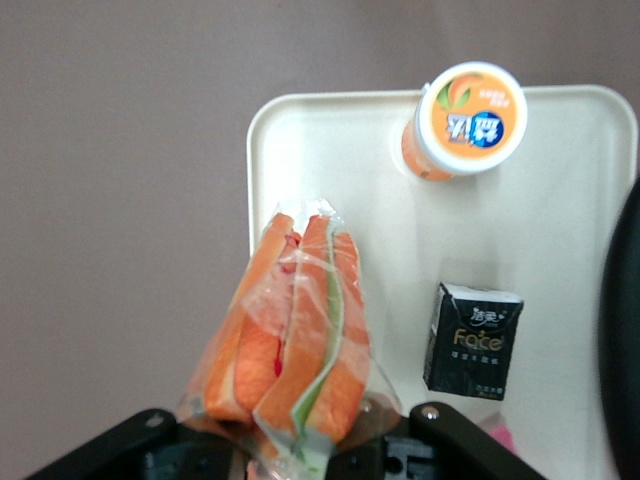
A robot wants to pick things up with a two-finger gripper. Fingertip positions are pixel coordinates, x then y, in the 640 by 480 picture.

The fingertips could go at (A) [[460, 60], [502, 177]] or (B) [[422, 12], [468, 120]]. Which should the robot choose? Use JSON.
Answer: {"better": "A", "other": "finger_hits_object"}

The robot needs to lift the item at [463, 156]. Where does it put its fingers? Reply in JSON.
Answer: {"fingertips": [[416, 77], [495, 182]]}

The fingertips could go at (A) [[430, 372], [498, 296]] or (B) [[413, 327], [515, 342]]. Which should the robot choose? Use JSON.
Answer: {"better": "B", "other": "too_narrow"}

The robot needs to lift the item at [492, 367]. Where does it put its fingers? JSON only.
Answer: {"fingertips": [[412, 321], [520, 328]]}

